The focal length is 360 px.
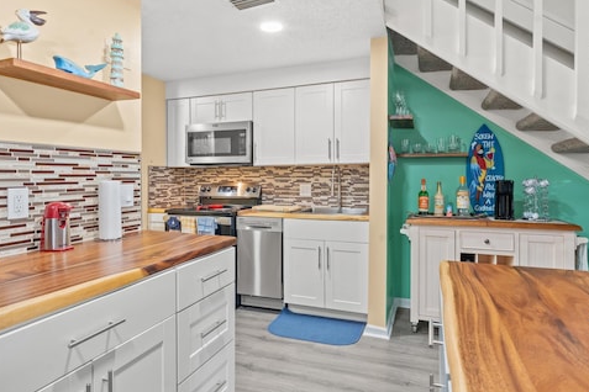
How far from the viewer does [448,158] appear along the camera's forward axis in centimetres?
327

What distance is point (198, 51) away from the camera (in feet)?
9.42

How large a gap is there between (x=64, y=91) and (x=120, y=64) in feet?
0.97

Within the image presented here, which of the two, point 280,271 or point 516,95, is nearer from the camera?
point 516,95

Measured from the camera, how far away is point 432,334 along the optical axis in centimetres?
279

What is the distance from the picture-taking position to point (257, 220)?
3.29 metres

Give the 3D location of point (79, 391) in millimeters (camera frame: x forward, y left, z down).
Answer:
(1021, 608, 550)

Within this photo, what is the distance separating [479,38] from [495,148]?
1.24 metres

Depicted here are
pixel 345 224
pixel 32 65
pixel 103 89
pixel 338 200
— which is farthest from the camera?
pixel 338 200

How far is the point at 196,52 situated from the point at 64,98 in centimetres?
155

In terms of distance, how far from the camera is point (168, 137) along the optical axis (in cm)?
386

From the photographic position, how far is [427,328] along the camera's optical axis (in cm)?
305

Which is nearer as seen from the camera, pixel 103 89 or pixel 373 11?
pixel 103 89

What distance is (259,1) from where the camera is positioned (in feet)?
6.79

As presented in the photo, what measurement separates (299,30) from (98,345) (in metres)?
2.28

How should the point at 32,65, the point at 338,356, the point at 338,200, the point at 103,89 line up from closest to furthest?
the point at 32,65 → the point at 103,89 → the point at 338,356 → the point at 338,200

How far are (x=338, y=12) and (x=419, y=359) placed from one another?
237 centimetres

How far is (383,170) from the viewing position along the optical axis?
2.74 m

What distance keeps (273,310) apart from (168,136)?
2150mm

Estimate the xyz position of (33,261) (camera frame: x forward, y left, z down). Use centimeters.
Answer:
(130, 97, 24)

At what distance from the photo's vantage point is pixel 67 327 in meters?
0.98

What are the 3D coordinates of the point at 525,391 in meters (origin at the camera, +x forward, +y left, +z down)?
(0.57, -0.34, 0.29)

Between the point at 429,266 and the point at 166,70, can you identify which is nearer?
the point at 429,266
